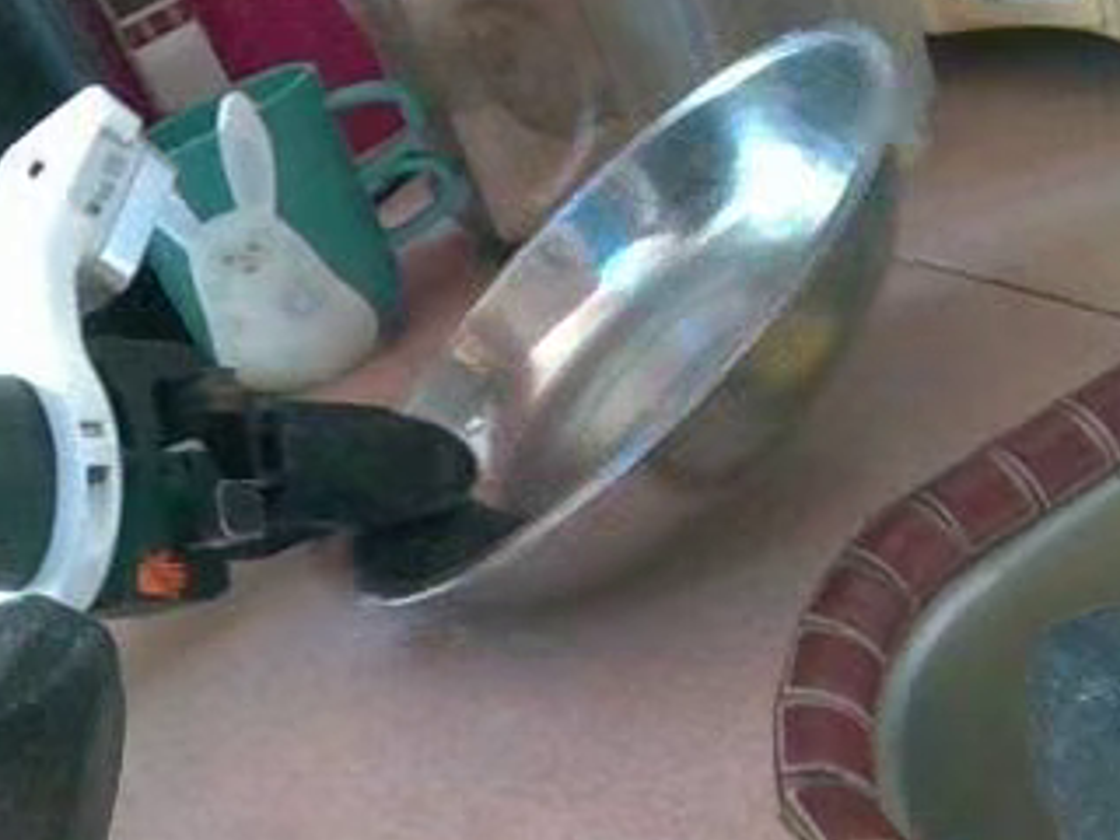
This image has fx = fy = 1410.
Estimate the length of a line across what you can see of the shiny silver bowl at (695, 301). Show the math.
Real span ≈ 15.5 cm
Opposite edges: (394, 603), (899, 98)
Apparent span = √((899 − 394)² + (603 − 98)²) = 714 px
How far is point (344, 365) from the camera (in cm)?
49.3
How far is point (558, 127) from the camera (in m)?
0.47
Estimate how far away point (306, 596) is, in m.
0.38
